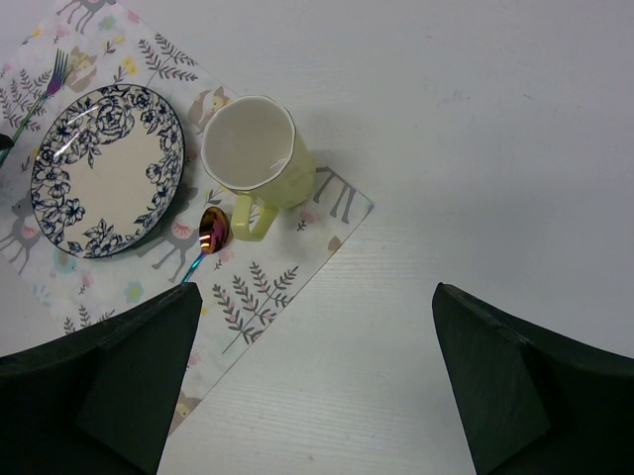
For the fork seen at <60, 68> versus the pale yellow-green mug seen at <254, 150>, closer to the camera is the pale yellow-green mug.
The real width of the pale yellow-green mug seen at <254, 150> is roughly 7.6 cm.
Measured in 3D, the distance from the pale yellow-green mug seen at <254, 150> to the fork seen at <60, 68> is 37.2 cm.
